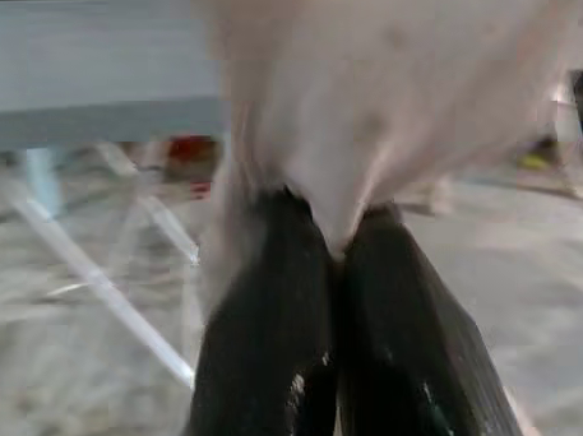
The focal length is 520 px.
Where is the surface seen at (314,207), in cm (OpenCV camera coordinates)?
(0.3, -0.2, 7.5)

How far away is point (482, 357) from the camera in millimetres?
66

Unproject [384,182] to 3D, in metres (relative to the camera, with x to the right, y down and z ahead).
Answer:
(0.013, -0.005, 0.074)

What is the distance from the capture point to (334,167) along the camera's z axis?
73 mm

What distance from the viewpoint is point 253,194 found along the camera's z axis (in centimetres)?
8.2

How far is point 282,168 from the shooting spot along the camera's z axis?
7.8cm

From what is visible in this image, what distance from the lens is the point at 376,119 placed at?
2.82 inches

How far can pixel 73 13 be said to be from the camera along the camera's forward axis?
3.046 ft

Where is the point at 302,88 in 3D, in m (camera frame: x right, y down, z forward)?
(0.002, -0.019, 0.075)

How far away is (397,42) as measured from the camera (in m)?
0.072

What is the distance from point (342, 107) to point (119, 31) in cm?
87.5

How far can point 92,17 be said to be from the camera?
2.987 ft

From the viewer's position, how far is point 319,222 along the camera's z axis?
7.4 cm

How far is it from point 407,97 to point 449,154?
1.1 cm
